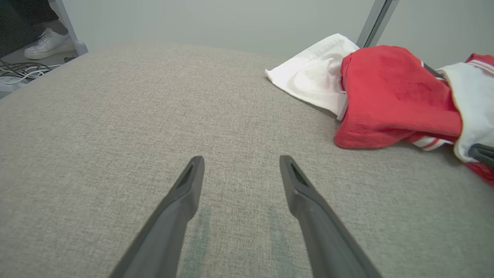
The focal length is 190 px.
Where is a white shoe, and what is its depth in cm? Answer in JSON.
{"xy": [55, 43], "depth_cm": 104.0}
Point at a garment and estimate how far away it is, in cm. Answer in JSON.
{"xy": [306, 76], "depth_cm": 25.4}
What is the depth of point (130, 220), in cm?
12.5
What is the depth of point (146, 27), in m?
0.61
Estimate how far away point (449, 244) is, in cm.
13.0
